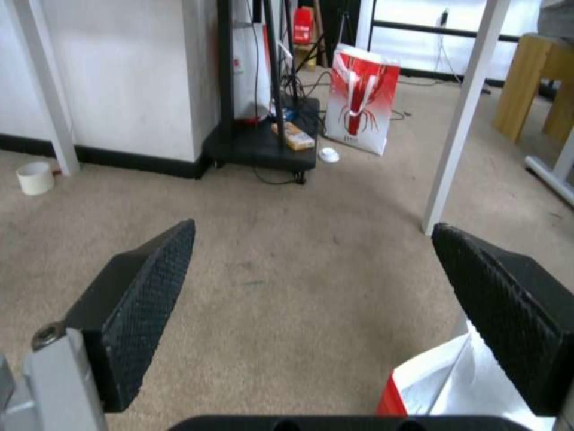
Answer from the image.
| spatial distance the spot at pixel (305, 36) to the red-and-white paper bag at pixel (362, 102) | 1.31 meters. |
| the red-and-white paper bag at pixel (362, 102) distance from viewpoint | 1.27 meters. |
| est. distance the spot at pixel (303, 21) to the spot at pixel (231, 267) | 2.03 meters. |
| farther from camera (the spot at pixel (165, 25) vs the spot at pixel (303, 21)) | The spot at pixel (303, 21). |
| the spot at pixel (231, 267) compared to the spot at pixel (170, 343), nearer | The spot at pixel (170, 343). |
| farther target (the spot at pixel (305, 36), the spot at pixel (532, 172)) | The spot at pixel (305, 36). |
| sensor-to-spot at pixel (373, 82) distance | 1.23 meters. |
